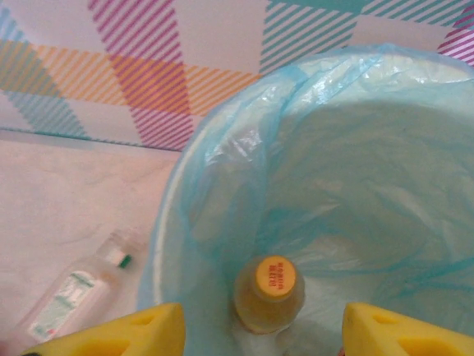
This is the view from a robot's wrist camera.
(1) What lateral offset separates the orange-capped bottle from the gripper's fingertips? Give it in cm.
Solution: Estimate: 0.5 centimetres right.
